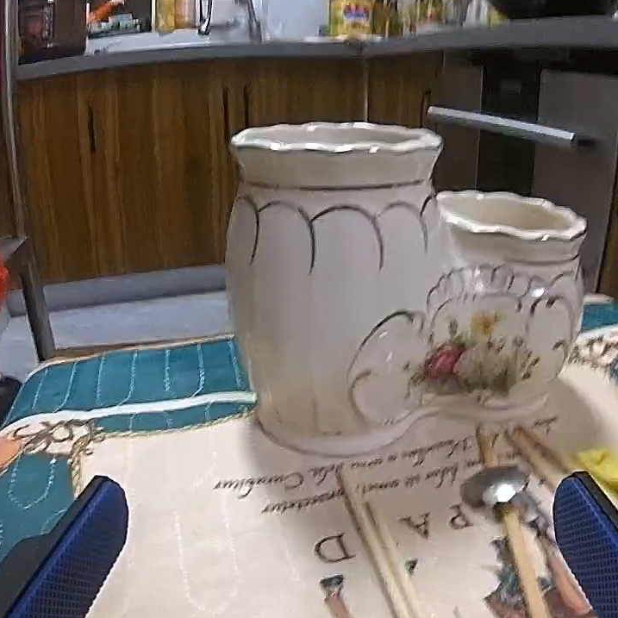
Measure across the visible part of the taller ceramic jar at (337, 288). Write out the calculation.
Physical size: about 15.2 cm
Endpoints: (337, 123), (337, 454)
Size in the image = 454 - 123 = 331 px
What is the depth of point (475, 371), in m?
0.233
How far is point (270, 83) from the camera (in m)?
1.449
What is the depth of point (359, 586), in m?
0.168
